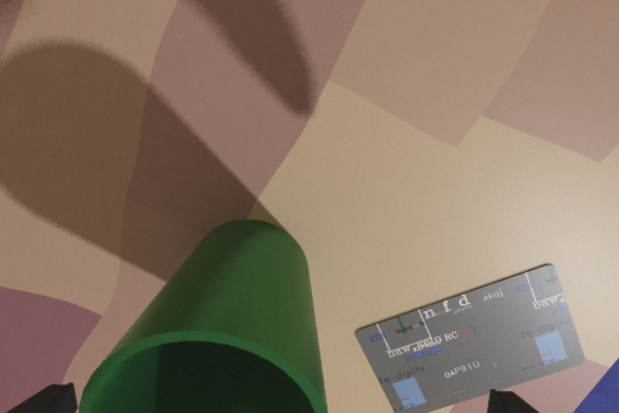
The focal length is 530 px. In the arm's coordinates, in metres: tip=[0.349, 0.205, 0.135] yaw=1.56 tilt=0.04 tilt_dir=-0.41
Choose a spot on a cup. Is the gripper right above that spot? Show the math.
Cup: pixel (226, 305)
Spot straight below the gripper: (294, 305)
Offset right in the picture ≈ -0.016 m
Offset up in the picture ≈ 0.018 m
Picture right, in the arm's axes = (cos(yaw), sin(yaw)) = (cos(1.56), sin(1.56)) = (0.011, 1.000)
Picture up, in the arm's axes = (-sin(yaw), cos(yaw)) = (-1.000, 0.011)
Move = offset right × picture right + offset up × picture up = -0.016 × (0.011, 1.000) + 0.018 × (-1.000, 0.011) = (-0.018, -0.016) m
Target = tip + move = (0.349, 0.205) + (-0.018, -0.016) = (0.331, 0.189) m
Distance to move = √((-0.018)² + (-0.016)²) = 0.024 m
Lined up (within 0.02 m)? 0.024 ≥ 0.02, so no
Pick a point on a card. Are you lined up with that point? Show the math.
Card: pixel (474, 342)
Spot straight below the gripper: (294, 305)
Offset right in the picture ≈ 0.074 m
Offset up in the picture ≈ -0.046 m
Picture right, in the arm's axes = (cos(yaw), sin(yaw)) = (cos(1.56), sin(1.56)) = (0.011, 1.000)
Picture up, in the arm's axes = (-sin(yaw), cos(yaw)) = (-1.000, 0.011)
Move = offset right × picture right + offset up × picture up = 0.074 × (0.011, 1.000) + (-0.046) × (-1.000, 0.011) = (0.047, 0.073) m
Target = tip + move = (0.349, 0.205) + (0.047, 0.073) = (0.396, 0.278) m
Distance to move = √(0.047² + 0.073²) = 0.087 m
Lined up (within 0.02 m)? 0.087 ≥ 0.02, so no
